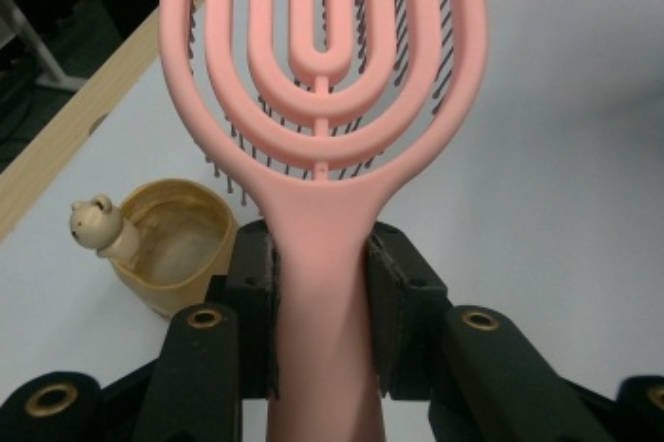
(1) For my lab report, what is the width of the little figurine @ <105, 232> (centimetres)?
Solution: 2.4 centimeters
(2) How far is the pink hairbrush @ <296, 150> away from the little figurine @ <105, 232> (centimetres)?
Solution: 16.0 centimeters
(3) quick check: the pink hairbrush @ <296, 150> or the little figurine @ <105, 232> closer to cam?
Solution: the pink hairbrush
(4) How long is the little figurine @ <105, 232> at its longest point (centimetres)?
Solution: 4.1 centimeters
